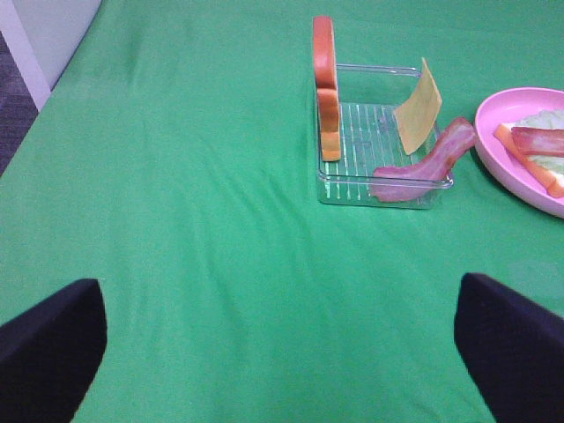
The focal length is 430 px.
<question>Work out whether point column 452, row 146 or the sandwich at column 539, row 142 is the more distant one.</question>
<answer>sandwich at column 539, row 142</answer>
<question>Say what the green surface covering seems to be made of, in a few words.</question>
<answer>cloth or fabric</answer>
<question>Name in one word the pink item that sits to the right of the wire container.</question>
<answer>plate</answer>
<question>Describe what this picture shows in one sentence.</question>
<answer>A wire basket holding several food-like pieces sits on a green cloth, beside a pink plate with more food-like pieces, with two dark gripper fingers at the lower edges.</answer>
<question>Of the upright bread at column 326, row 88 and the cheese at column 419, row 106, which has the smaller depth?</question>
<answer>upright bread</answer>
